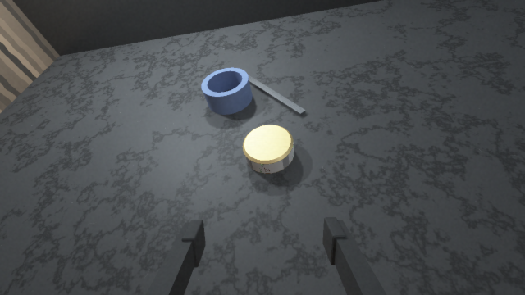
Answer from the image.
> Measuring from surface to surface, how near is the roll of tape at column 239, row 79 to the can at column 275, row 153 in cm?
10
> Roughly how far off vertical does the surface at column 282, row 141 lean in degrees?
90
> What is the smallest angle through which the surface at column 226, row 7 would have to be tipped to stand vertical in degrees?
0
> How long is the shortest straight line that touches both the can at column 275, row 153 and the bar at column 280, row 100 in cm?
7
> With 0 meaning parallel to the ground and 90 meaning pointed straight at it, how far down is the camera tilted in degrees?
49
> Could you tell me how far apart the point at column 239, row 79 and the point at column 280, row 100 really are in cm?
11
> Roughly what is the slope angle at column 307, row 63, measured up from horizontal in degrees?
0
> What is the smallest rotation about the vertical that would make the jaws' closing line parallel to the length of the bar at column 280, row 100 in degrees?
52
